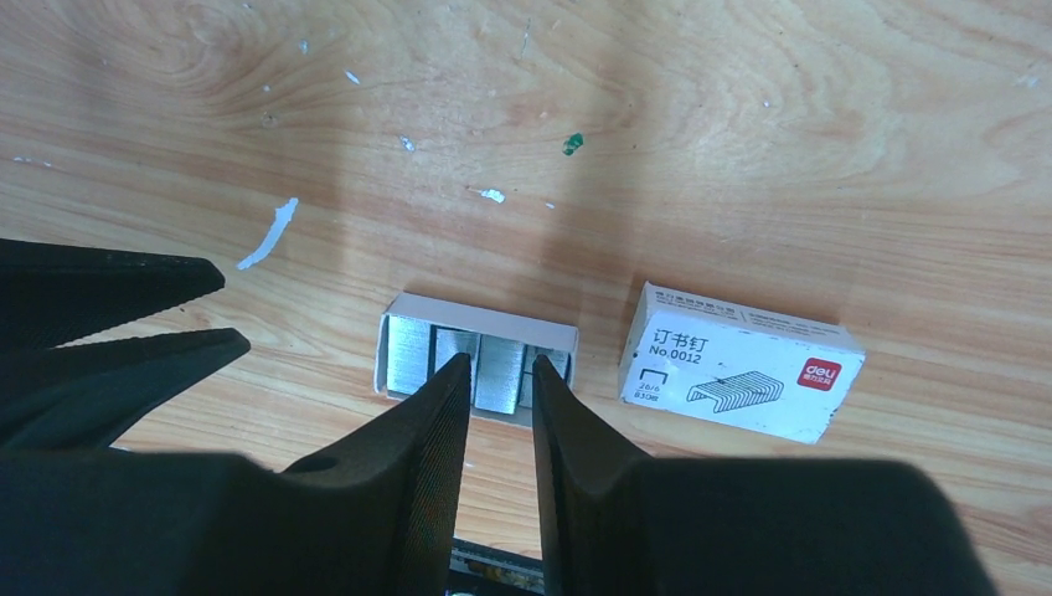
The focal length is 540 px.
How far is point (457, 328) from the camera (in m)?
0.151
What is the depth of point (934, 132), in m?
0.120
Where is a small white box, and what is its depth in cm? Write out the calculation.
Pixel: (743, 366)
Edge pixels: (728, 424), (754, 309)
Span in the image = √((754 - 728)² + (424 - 309)²) = 118 px
Actual span ≈ 3.2 cm
Distance = focal length · actual span / span in the image = 540 · 3.2 / 118 = 14.6 cm
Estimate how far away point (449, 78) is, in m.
0.133
